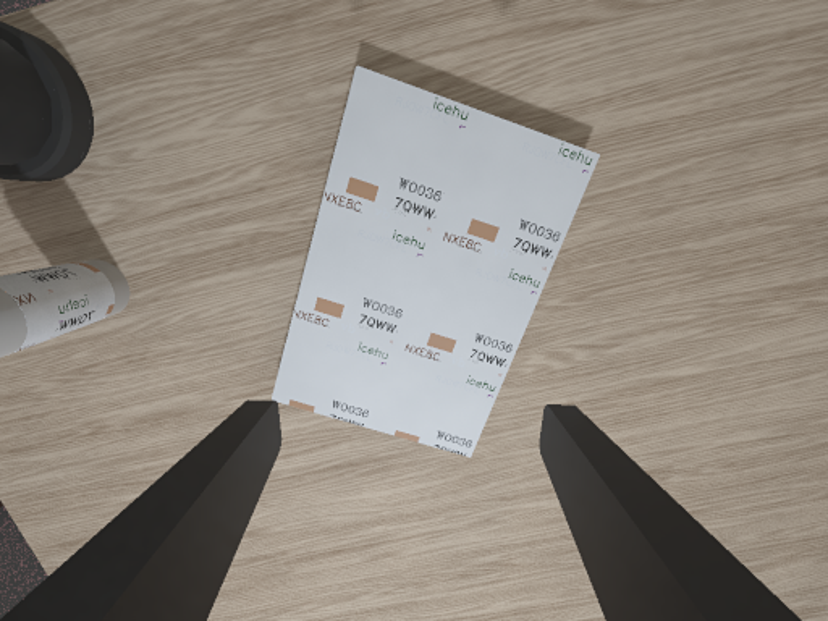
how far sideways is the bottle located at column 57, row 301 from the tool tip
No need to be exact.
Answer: Left by 21 cm
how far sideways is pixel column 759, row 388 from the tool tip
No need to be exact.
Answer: Right by 27 cm
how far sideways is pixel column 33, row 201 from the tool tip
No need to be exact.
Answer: Left by 26 cm
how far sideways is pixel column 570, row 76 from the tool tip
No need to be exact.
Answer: Right by 10 cm
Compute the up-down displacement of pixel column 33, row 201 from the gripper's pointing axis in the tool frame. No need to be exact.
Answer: Up by 4 cm
